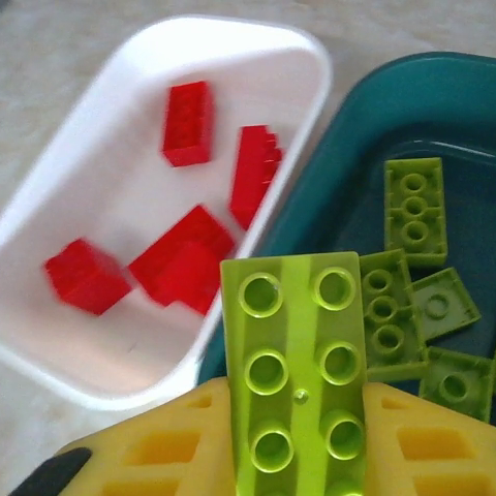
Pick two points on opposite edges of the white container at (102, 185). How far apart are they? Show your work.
Actual span ≈ 24.4 cm
Edges: (51, 388), (231, 19)
Span in the image = √((231 - 51)² + (388 - 19)²) = 411 px
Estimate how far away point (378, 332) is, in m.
0.196
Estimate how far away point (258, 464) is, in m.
0.083
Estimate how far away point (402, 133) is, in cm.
26.2
